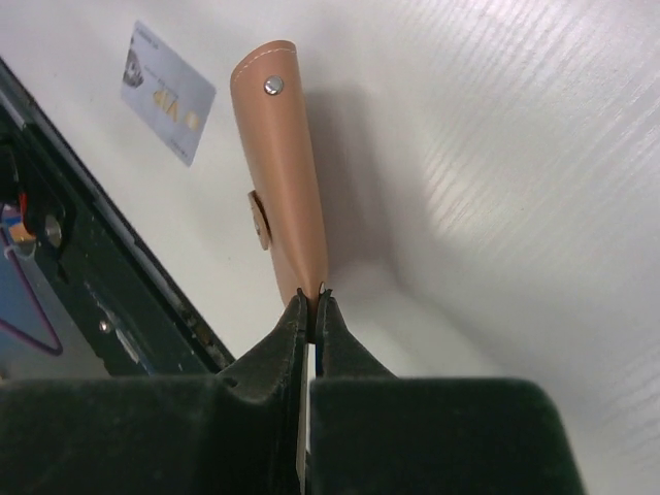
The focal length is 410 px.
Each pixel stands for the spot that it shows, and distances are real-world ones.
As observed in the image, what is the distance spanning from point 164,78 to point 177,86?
0.014 m

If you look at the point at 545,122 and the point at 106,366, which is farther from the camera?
the point at 106,366

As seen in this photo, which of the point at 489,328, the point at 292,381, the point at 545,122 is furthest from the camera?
the point at 489,328

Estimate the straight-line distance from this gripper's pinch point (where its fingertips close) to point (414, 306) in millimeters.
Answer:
54

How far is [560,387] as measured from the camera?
0.154 m

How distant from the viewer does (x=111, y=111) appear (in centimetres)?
28.7

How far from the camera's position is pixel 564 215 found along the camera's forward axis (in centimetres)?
14.1

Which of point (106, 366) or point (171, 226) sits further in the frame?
point (106, 366)

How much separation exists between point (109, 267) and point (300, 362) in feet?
1.005

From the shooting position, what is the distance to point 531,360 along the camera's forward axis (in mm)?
158

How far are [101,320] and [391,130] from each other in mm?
320

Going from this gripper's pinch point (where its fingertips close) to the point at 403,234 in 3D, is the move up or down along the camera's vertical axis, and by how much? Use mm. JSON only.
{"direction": "up", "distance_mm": 26}

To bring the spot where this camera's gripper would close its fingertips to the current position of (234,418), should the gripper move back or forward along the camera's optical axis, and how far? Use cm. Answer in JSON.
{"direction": "back", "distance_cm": 10.6}

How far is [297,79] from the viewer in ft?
0.467

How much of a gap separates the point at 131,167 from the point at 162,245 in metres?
0.061

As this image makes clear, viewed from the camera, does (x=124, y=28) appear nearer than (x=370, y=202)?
No

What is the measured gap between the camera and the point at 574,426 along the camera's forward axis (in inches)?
6.06

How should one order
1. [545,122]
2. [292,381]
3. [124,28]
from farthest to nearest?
[124,28] → [545,122] → [292,381]

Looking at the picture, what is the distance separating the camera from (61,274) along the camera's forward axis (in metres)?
0.380

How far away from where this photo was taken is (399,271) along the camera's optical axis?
18.3cm

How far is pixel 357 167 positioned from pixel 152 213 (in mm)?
172

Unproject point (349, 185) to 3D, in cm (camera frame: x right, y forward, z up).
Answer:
(0.8, 18.9, 3.0)

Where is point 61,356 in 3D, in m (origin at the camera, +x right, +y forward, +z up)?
(-0.295, 0.435, -0.116)

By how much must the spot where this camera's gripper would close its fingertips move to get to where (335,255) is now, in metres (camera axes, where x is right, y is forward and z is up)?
(0.007, 0.052, 0.017)

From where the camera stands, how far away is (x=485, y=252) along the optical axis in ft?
0.523

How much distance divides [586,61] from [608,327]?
0.090 meters

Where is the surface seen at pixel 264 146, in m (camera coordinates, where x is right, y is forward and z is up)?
(-0.024, 0.141, 0.036)
